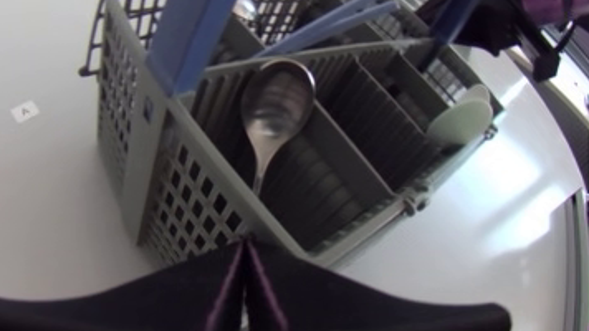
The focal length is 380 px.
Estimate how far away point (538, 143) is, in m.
0.523
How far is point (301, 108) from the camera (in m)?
0.159
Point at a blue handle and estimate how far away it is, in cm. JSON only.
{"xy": [445, 27], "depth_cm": 23.8}
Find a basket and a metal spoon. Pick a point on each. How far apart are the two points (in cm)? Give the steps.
Basket: at (356, 171), depth ~ 16.8 cm
Metal spoon: at (280, 88), depth ~ 15.8 cm
Gap in the image plane ~ 5.1 cm
Depth gap = 16.8 - 15.8 = 1.0 cm
Straight-line distance = sqrt(gap in the image plane**2 + depth gap**2) = sqrt(5.1**2 + 1.0**2) = 5.2 cm
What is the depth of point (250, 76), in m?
0.154
